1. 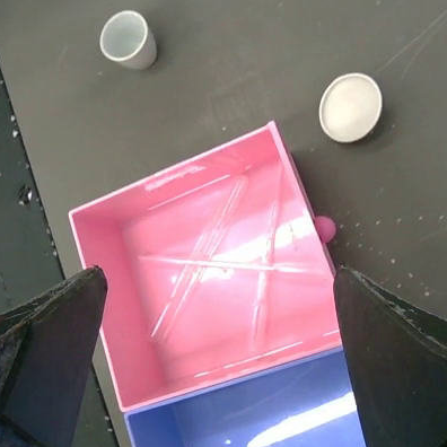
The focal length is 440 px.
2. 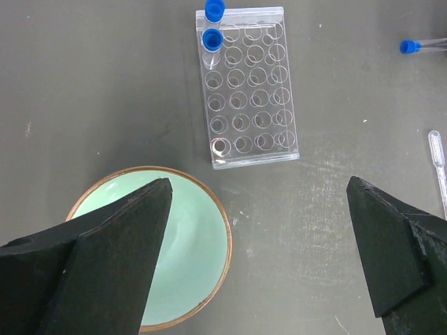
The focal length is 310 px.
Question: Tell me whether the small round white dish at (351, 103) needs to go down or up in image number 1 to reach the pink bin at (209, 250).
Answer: down

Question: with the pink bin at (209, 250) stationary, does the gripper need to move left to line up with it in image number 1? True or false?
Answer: true

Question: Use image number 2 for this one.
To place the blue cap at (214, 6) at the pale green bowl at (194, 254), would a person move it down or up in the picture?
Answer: down

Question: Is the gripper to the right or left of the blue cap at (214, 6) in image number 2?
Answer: right

